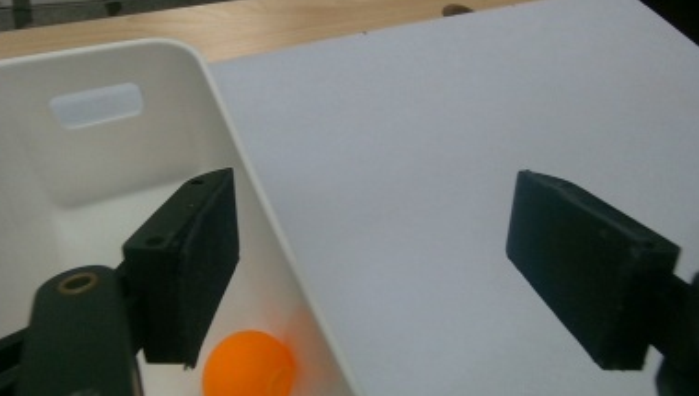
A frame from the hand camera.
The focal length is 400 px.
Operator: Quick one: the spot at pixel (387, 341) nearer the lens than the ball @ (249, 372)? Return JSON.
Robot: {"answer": false}
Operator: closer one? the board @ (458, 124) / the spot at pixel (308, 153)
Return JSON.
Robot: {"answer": "spot at pixel (308, 153)"}
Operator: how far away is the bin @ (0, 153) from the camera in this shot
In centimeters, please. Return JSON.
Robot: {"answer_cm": 17.4}
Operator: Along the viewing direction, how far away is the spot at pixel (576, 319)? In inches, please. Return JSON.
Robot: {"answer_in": 3.3}
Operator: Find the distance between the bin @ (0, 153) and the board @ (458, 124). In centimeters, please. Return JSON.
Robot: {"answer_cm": 30.1}
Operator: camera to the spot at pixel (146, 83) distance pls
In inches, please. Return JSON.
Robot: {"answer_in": 7.7}
